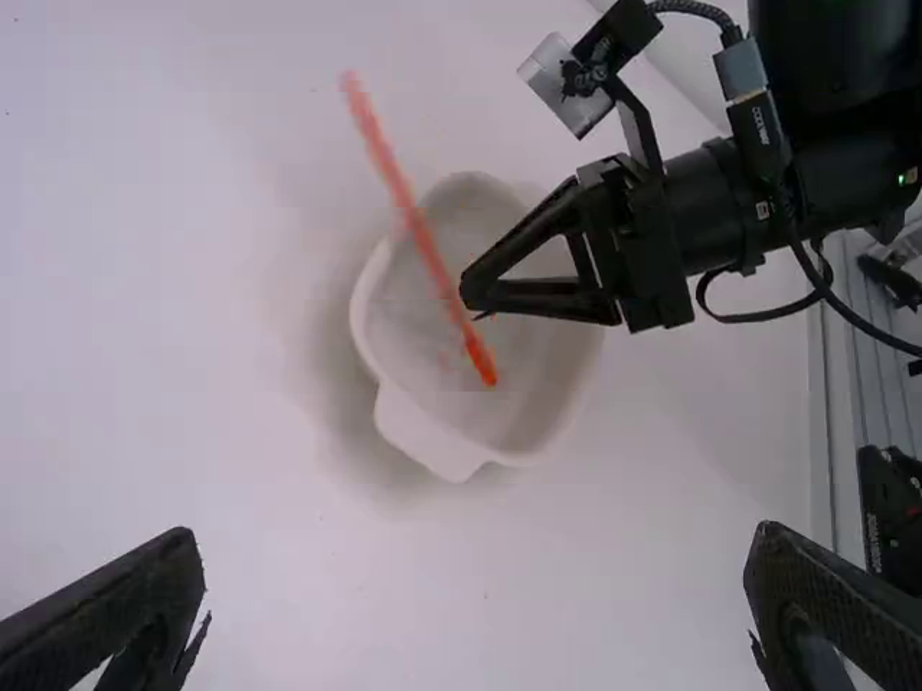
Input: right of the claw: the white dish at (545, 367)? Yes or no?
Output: yes
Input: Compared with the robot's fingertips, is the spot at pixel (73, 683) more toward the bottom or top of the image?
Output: bottom
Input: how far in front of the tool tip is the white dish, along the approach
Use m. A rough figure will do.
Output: 0.26 m
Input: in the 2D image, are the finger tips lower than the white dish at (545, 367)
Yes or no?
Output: yes
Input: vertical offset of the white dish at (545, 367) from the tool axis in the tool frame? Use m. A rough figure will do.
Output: down by 0.10 m
